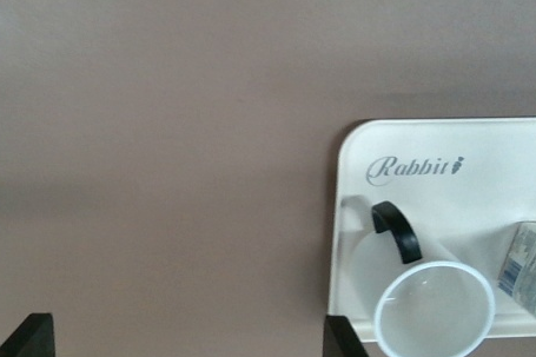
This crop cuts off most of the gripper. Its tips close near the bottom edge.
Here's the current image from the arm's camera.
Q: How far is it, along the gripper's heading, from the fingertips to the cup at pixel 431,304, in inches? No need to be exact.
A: 10 in
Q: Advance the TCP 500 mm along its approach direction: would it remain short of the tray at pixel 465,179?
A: no
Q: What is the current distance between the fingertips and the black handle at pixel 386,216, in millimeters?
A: 243 mm
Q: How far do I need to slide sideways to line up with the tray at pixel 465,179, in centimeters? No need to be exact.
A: right: 24 cm
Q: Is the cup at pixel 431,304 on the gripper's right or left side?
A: right
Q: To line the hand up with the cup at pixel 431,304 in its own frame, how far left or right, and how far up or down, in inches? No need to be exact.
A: right: 8 in, then down: 3 in
